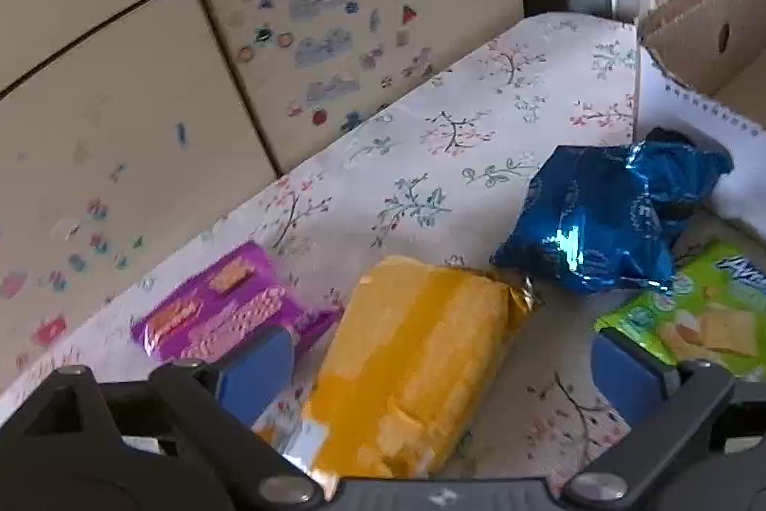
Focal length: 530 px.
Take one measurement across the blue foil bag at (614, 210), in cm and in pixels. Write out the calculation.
Actual size ≈ 6.7 cm
Opposite edges: (537, 171), (675, 241)
Size in the image = √((675 − 537)² + (241 − 171)²) = 155 px
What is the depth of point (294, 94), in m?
0.324
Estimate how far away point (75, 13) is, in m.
0.207
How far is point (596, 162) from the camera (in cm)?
21.1
